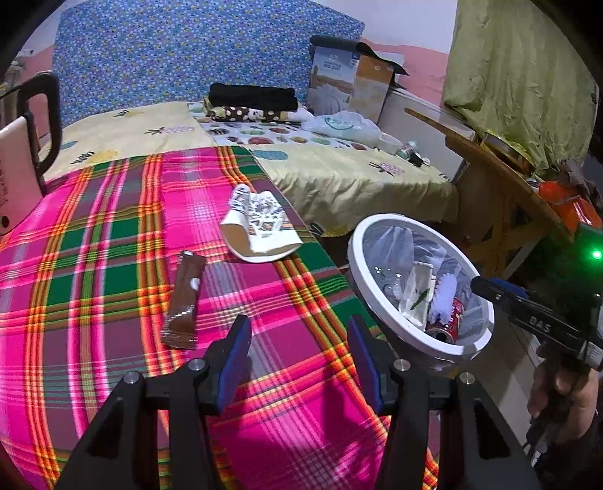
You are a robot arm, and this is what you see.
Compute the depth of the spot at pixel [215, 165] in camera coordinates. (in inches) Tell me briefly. Approximately 13.3 in.
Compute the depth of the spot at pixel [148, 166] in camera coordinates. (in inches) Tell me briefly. Approximately 11.2 in.
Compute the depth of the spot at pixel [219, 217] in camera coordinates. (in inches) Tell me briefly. Approximately 9.8 in.
